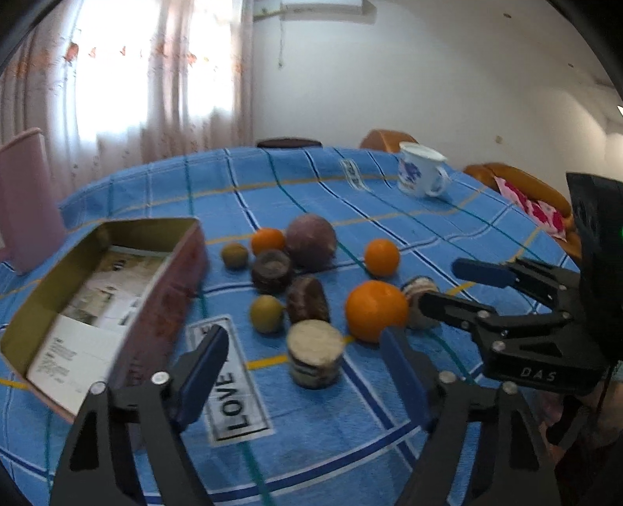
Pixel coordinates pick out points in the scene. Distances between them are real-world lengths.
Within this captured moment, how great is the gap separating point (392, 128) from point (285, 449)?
2.680 metres

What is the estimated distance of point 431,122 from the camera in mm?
2106

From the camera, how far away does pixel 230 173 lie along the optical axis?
0.389 metres

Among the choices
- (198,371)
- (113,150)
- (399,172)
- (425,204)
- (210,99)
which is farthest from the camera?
(210,99)

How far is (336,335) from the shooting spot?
13.3 cm

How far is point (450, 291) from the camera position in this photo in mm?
208

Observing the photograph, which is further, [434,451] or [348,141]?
[348,141]

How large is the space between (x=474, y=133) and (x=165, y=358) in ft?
10.434

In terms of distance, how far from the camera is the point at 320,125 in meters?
2.266

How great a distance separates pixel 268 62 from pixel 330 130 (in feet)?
3.365

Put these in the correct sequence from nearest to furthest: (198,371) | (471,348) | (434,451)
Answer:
(434,451) < (198,371) < (471,348)

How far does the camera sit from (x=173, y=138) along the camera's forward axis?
1.177 meters

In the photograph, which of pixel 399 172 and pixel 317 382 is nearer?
pixel 317 382

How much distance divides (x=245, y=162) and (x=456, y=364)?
42.5 cm

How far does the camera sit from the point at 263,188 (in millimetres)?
395

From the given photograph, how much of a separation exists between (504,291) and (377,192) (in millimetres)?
297

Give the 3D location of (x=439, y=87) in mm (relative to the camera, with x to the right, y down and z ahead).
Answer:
(1410, -1826, 1875)

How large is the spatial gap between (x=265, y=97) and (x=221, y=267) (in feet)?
8.378

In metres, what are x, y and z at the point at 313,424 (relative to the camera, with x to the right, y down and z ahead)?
(0.002, 0.095, 0.108)

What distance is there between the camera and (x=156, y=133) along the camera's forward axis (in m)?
1.030

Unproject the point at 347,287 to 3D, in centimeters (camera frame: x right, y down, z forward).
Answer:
(3.2, 3.0, 21.0)

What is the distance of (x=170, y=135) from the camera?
1129mm

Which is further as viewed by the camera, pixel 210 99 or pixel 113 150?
pixel 210 99
